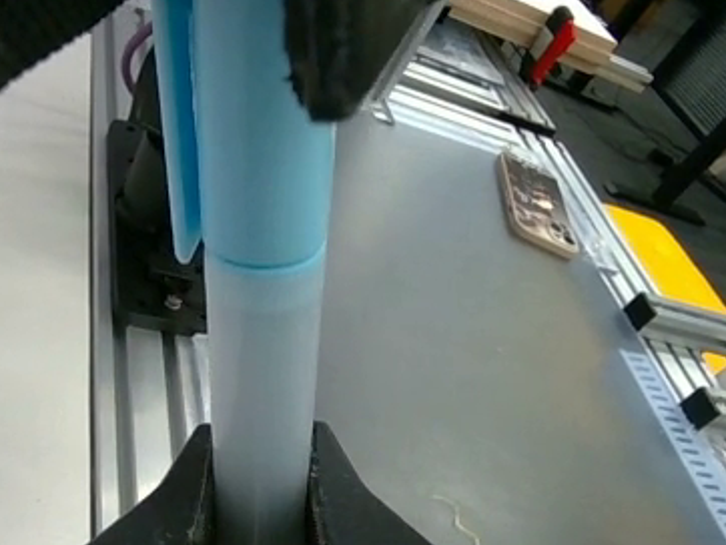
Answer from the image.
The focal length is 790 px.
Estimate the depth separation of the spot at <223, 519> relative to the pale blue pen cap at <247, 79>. About 4.0 cm
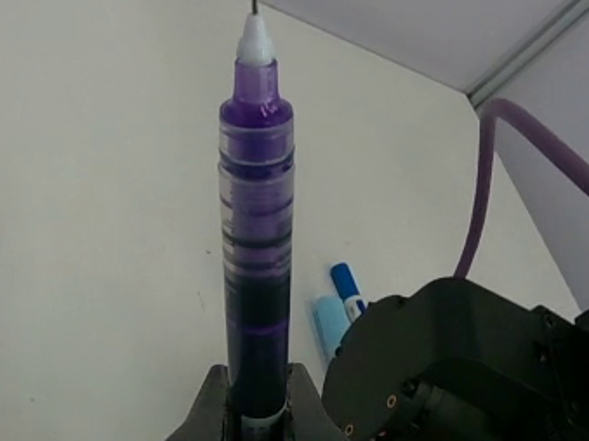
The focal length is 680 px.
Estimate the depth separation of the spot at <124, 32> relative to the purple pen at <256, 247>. About 50.0 cm
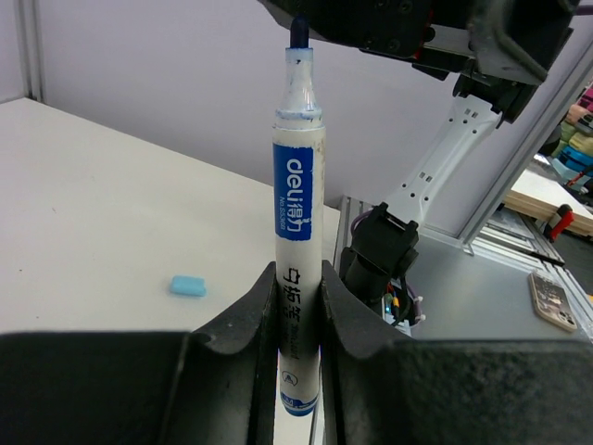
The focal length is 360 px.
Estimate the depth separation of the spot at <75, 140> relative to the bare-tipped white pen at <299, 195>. About 58.2 cm
